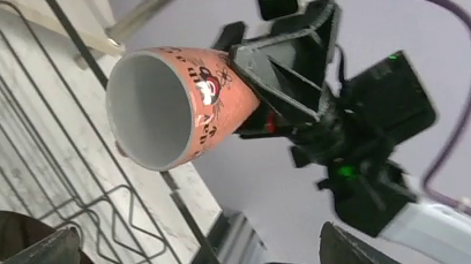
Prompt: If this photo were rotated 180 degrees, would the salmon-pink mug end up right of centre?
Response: Yes

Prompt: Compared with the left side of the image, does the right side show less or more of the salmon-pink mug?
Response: Less

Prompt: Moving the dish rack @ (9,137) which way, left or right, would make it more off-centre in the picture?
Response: Left

